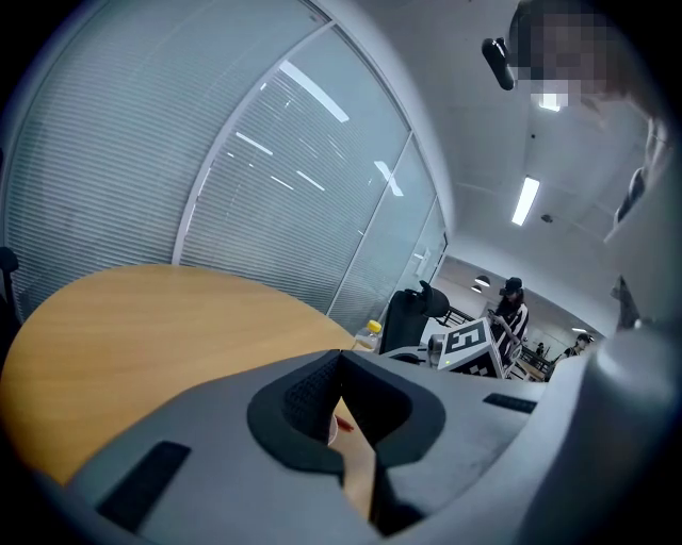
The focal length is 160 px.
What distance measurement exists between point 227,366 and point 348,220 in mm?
1042

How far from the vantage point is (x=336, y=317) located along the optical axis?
143.4 centimetres

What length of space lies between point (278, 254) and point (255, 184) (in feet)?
1.252

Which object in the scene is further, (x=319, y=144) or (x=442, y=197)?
(x=442, y=197)

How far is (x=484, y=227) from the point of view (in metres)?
2.848

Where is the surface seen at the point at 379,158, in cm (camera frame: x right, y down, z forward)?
(28.9, -85.7, 103.3)

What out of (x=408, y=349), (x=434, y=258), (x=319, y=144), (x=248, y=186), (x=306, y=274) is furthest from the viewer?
(x=434, y=258)

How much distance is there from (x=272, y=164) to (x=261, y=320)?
0.693 metres

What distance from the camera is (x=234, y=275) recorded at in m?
0.728

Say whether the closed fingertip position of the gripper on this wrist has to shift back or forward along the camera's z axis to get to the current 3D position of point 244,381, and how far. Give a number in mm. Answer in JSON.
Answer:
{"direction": "back", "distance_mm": 49}

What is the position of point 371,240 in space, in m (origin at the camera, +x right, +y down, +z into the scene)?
(0.257, -0.278, 1.332)

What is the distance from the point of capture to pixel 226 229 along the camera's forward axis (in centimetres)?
62.9

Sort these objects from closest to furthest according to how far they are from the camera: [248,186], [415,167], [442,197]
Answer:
[248,186] → [415,167] → [442,197]

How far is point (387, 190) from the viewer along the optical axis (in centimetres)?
121.5

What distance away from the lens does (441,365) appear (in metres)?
0.144

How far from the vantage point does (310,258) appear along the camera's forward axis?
39.80 inches

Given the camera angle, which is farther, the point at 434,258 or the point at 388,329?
the point at 434,258

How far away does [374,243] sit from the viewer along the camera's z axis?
1.382m

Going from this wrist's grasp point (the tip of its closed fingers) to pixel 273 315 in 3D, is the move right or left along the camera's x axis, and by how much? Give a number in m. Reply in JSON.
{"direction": "left", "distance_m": 0.255}

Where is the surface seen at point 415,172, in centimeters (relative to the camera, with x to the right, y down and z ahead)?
(74.4, -100.7, 138.5)

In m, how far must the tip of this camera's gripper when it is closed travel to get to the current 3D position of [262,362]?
0.336

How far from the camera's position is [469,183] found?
2249mm

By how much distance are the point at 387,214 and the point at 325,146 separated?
0.787 meters

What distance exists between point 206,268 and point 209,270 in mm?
26

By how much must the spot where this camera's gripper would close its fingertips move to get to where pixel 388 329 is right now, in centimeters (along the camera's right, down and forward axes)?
(20.4, 20.0, 57.1)

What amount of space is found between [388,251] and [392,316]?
1.037 m

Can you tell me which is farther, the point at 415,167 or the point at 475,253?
the point at 475,253
